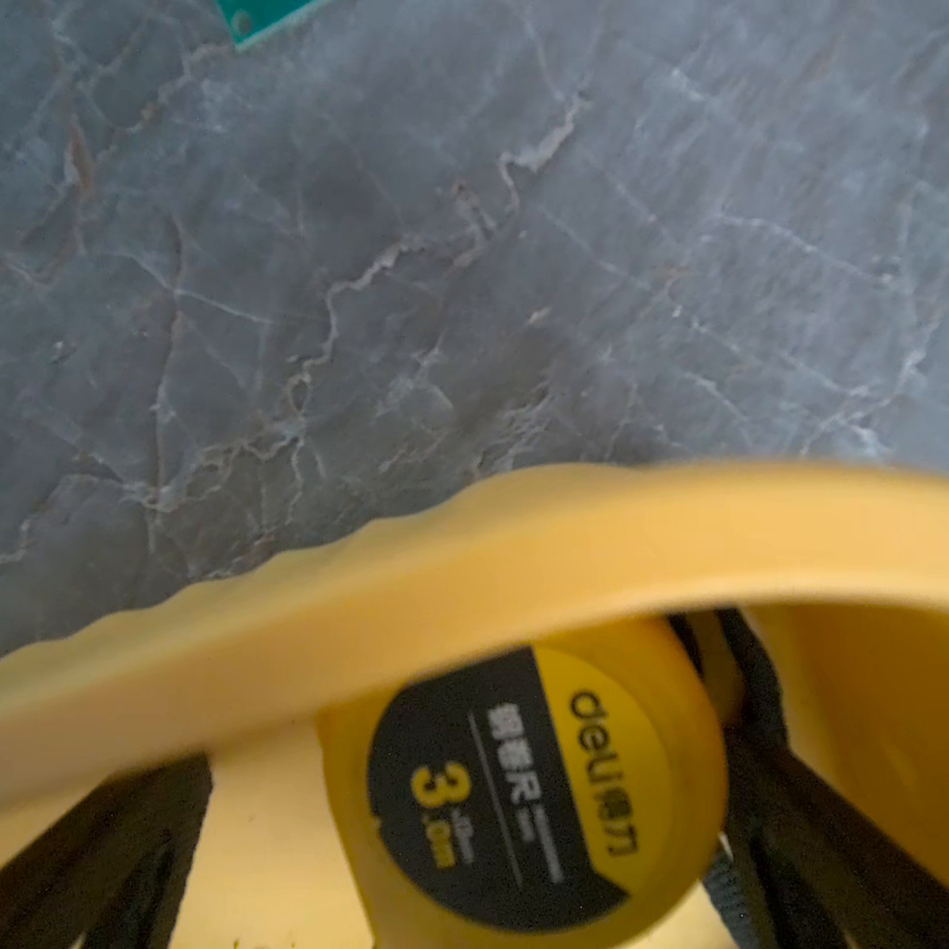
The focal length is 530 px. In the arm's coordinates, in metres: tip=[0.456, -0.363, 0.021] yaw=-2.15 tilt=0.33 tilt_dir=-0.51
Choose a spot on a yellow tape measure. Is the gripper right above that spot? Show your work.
Yellow tape measure: at (525, 791)
Spot straight below the gripper: (449, 765)
Error right in the picture: about 0.011 m
Error up in the picture: about 0.013 m, after correcting for the viewing angle (in raw pixels, the point is below the landing spot)
Picture right, in the arm's axes = (cos(yaw), sin(yaw)) = (cos(-2.15), sin(-2.15)) = (-0.547, -0.837)
Picture up, in the arm's axes = (-sin(yaw), cos(yaw)) = (0.837, -0.547)
Move = error right * picture right + error up * picture up = 0.011 * (-0.547, -0.837) + 0.013 * (0.837, -0.547) = (0.005, -0.016) m
Target = tip + move = (0.456, -0.363) + (0.005, -0.016) = (0.461, -0.379) m
Length of the move = sqrt(0.005^2 + (-0.016)^2) = 0.017 m
Lined up (within 0.02 m)? 0.017 < 0.02, so yes
